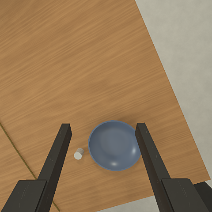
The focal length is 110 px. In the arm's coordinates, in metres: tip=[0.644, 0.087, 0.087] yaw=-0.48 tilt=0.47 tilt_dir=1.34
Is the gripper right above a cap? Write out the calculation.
Cap: pixel (78, 154)
Spot straight below the gripper: (110, 110)
Error right in the image ≈ -0.071 m
Error up in the image ≈ -0.098 m
Image right, in the arm's axes = (cos(yaw), sin(yaw)) = (cos(-0.48), sin(-0.48)) = (0.887, -0.462)
Image up, in the arm's axes = (-sin(yaw), cos(yaw)) = (0.462, 0.887)
Move = error right · image right + error up · image up = -0.071 · (0.887, -0.462) + (-0.098) · (0.462, 0.887) = (-0.108, -0.054) m
New position = tip + move = (0.644, 0.087) + (-0.108, -0.054) = (0.536, 0.033) m
Distance to move = √((-0.108)² + (-0.054)²) = 0.121 m
Lined up (within 0.02 m)? 0.121 ≥ 0.02, so no
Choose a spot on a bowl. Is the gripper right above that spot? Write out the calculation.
Bowl: pixel (114, 146)
Spot straight below the gripper: (110, 110)
Error right in the image ≈ 0.009 m
Error up in the image ≈ -0.082 m
Image right, in the arm's axes = (cos(yaw), sin(yaw)) = (cos(-0.48), sin(-0.48)) = (0.887, -0.462)
Image up, in the arm's axes = (-sin(yaw), cos(yaw)) = (0.462, 0.887)
Move = error right · image right + error up · image up = 0.009 · (0.887, -0.462) + (-0.082) · (0.462, 0.887) = (-0.030, -0.077) m
New position = tip + move = (0.644, 0.087) + (-0.030, -0.077) = (0.614, 0.010) m
Distance to move = √((-0.030)² + (-0.077)²) = 0.083 m
Lined up (within 0.02 m)? 0.083 ≥ 0.02, so no
